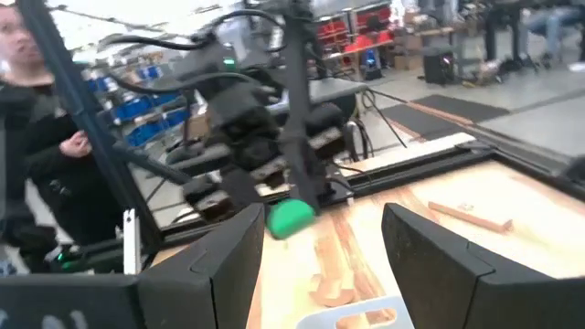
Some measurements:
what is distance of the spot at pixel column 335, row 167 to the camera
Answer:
Its depth is about 701 mm.
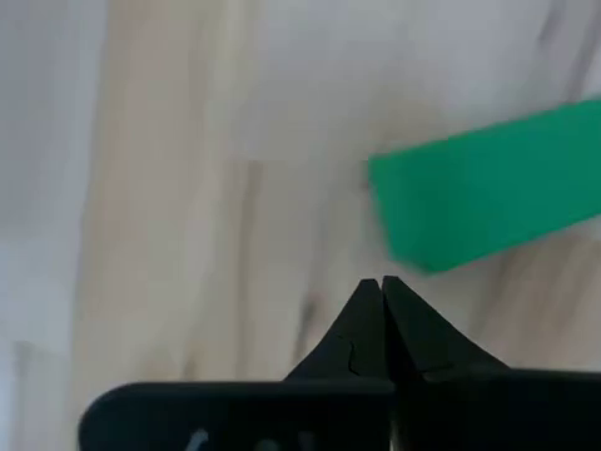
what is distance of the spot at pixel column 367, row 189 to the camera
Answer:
Its depth is about 106 mm.
